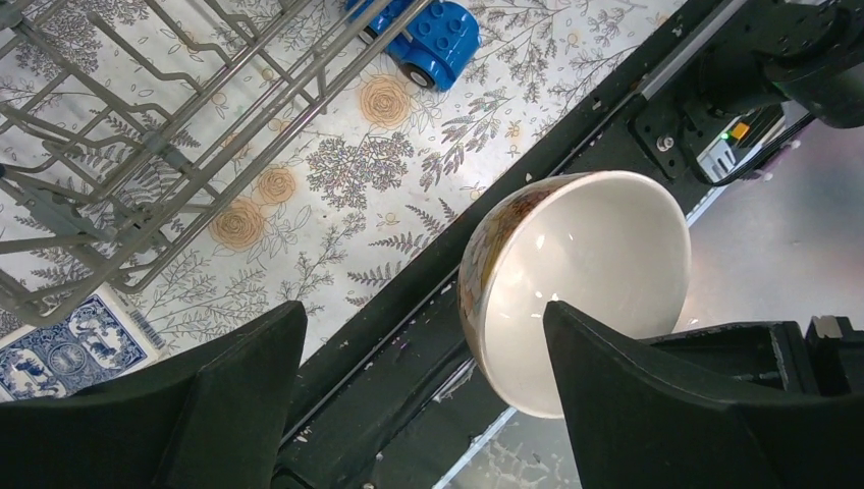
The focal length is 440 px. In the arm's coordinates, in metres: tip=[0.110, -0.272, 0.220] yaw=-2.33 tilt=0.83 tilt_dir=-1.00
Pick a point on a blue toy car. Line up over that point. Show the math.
Blue toy car: at (433, 48)
Where the gripper would land: (366, 252)
Error right in the image ≈ 0.044 m
Error up in the image ≈ 0.149 m
Image right, in the arm's axes = (cos(yaw), sin(yaw)) = (cos(-2.33), sin(-2.33)) = (-0.688, -0.725)
Image up, in the arm's axes = (-sin(yaw), cos(yaw)) = (0.725, -0.688)
Move = error right × image right + error up × image up = 0.044 × (-0.688, -0.725) + 0.149 × (0.725, -0.688) = (0.078, -0.134) m
Target = tip + move = (0.110, -0.272) + (0.078, -0.134) = (0.188, -0.406) m
Distance to move = √(0.078² + (-0.134)²) = 0.155 m
Already lined up (within 0.02 m)? 0.155 ≥ 0.02, so no
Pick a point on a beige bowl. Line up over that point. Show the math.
Beige bowl: at (580, 241)
Where the gripper would land: (366, 252)
Error right in the image ≈ 0.093 m
Error up in the image ≈ 0.017 m
Image right, in the arm's axes = (cos(yaw), sin(yaw)) = (cos(-2.33), sin(-2.33)) = (-0.688, -0.725)
Image up, in the arm's axes = (-sin(yaw), cos(yaw)) = (0.725, -0.688)
Move = error right × image right + error up × image up = 0.093 × (-0.688, -0.725) + 0.017 × (0.725, -0.688) = (-0.052, -0.079) m
Target = tip + move = (0.110, -0.272) + (-0.052, -0.079) = (0.058, -0.351) m
Distance to move = √((-0.052)² + (-0.079)²) = 0.095 m
Already lined up (within 0.02 m)? 0.095 ≥ 0.02, so no
